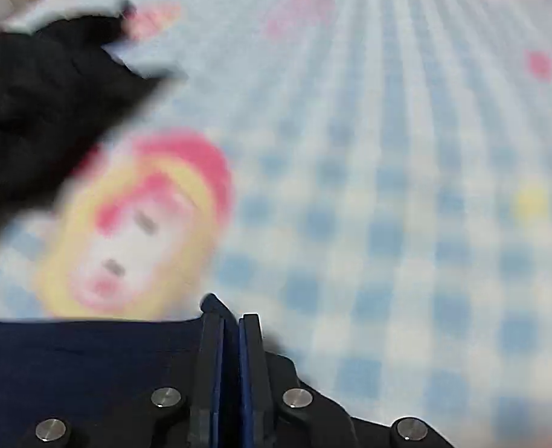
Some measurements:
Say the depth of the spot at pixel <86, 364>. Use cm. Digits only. 12
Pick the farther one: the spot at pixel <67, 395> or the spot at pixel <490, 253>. spot at pixel <490, 253>
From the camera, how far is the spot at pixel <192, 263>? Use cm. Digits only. 14
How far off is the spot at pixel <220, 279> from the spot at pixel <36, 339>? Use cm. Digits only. 8
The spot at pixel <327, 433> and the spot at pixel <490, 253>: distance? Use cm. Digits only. 10
